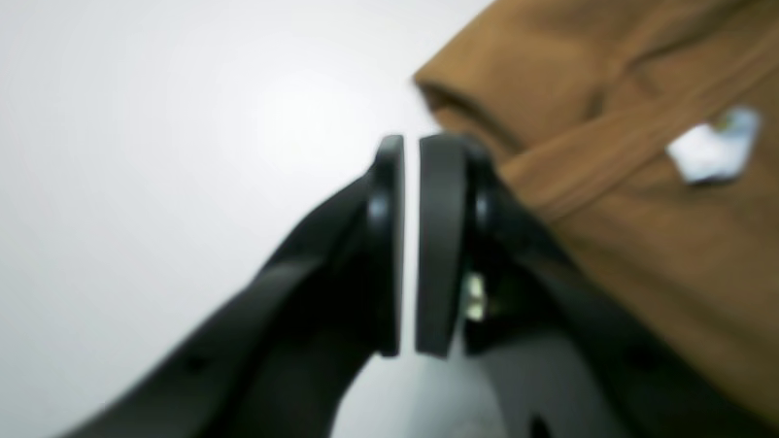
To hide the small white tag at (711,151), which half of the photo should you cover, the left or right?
right

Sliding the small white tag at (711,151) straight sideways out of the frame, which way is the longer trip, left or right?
left

